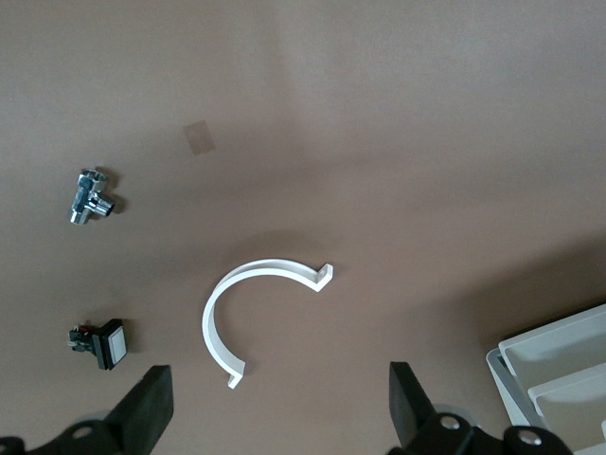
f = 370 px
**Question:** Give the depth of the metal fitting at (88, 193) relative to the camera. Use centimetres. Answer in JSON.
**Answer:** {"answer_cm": 37.2}

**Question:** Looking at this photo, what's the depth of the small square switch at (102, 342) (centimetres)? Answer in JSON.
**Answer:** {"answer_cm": 41.7}

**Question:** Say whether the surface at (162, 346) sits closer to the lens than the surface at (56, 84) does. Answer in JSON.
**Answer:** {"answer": false}

